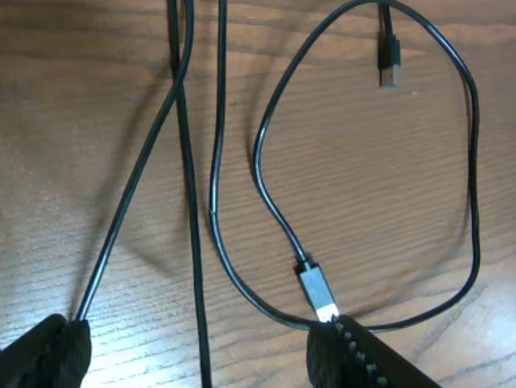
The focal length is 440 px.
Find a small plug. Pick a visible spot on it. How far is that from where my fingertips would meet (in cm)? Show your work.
Where the fingertips would meet: at (197, 341), depth ≈ 9.5 cm
Small plug: at (389, 44), depth ≈ 29.5 cm
Forward = object depth - fingertip depth = 29.5 - 9.5 = 20.0 cm
Right of the fingertips ≈ 12.9 cm
Down from the fingertips ≈ -13.1 cm
Total distance = √(forward² + right² + down²) = √(20.0² + 12.9² + (-13.1)²) = 27.2 cm
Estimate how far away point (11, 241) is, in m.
0.211
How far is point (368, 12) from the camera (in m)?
0.297
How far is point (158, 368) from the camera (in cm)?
23.7
